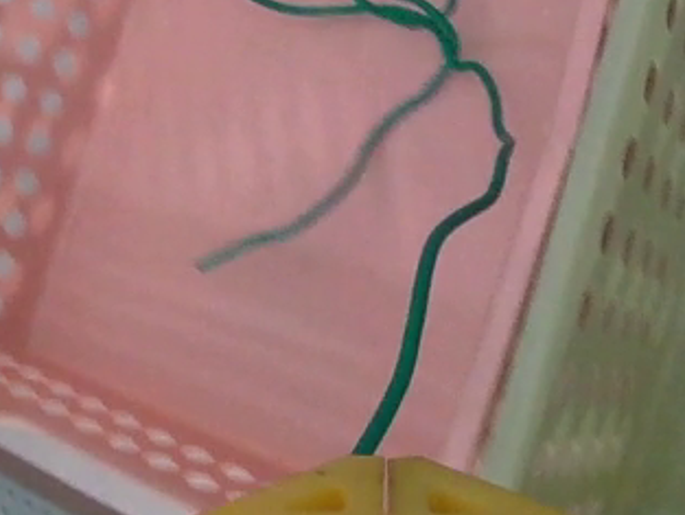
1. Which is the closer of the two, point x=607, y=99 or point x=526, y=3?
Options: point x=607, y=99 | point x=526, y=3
point x=607, y=99
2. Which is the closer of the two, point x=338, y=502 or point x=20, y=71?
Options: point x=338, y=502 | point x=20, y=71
point x=338, y=502
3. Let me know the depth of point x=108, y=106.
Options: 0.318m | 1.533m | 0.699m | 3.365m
0.318m
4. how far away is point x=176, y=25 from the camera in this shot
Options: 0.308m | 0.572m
0.308m
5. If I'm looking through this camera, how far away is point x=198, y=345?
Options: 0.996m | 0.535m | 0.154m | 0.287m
0.287m
